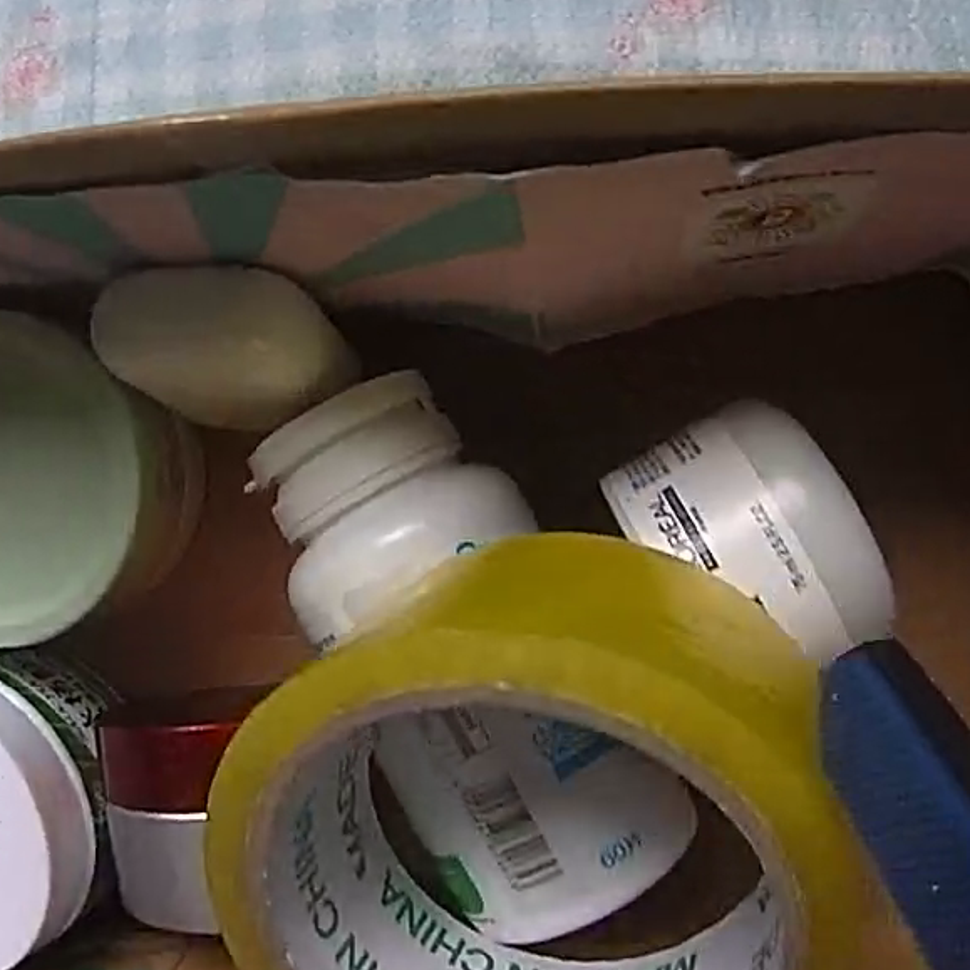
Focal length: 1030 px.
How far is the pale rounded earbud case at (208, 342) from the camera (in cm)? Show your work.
Actual size ~ 5.1 cm
Opposite edges: (91, 320), (357, 372)
Apparent size = sqrt((357 - 91)**2 + (372 - 320)**2) = 271 px
Depth = focal length * actual size / apparent size = 1030 * 5.1 / 271 = 19.4 cm
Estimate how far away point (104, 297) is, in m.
0.187
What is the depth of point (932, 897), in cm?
8.1
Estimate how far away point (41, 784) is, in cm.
17.7
